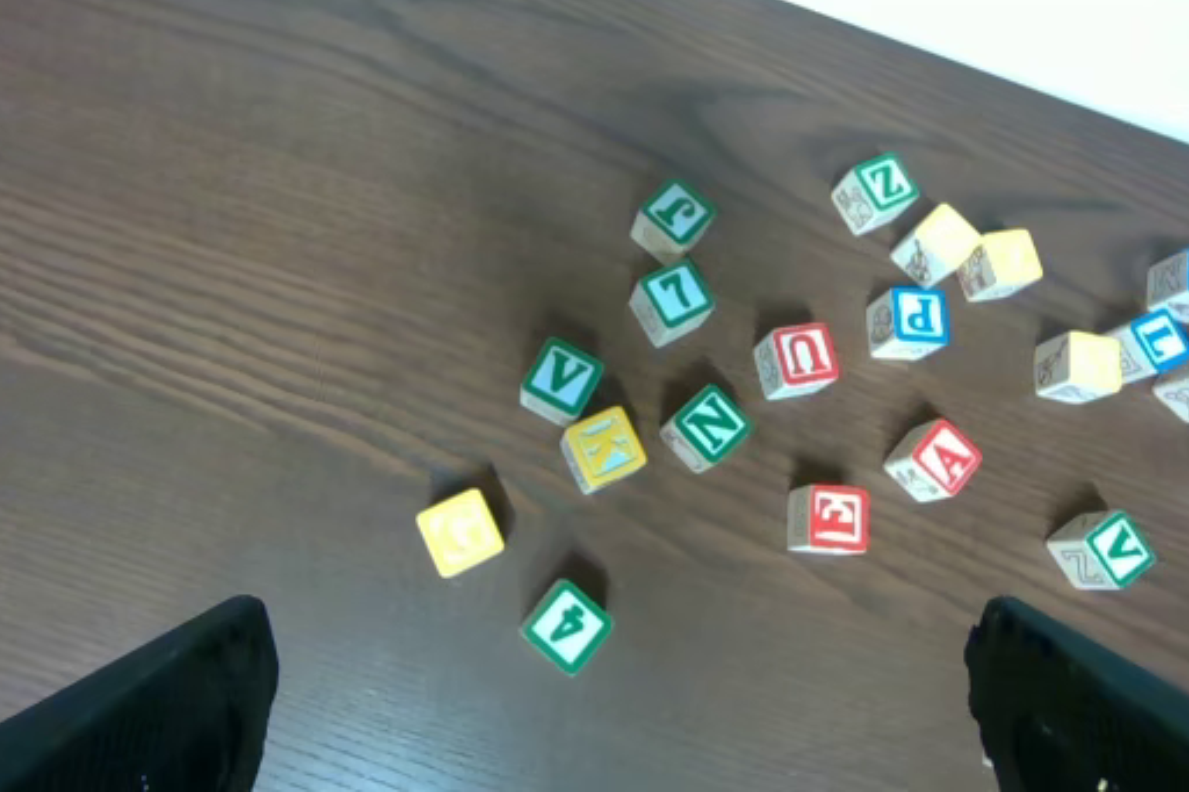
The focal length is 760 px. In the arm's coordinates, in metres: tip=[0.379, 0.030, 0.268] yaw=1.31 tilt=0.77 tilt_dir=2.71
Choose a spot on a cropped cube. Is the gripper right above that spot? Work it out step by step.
Cropped cube: at (932, 463)
Going straight down, the gripper lands at: (514, 616)
Error right in the image ≈ 0.201 m
Error up in the image ≈ 0.074 m
Image right, in the arm's axes = (cos(yaw), sin(yaw)) = (cos(1.31), sin(1.31)) = (0.258, 0.966)
Image up, in the arm's axes = (-sin(yaw), cos(yaw)) = (-0.966, 0.258)
Move = error right × image right + error up × image up = 0.201 × (0.258, 0.966) + 0.074 × (-0.966, 0.258) = (-0.020, 0.213) m
New position = tip + move = (0.379, 0.030) + (-0.020, 0.213) = (0.359, 0.243) m
Length of the move = √((-0.020)² + 0.213²) = 0.214 m
Lined up (within 0.02 m)? 0.214 ≥ 0.02, so no
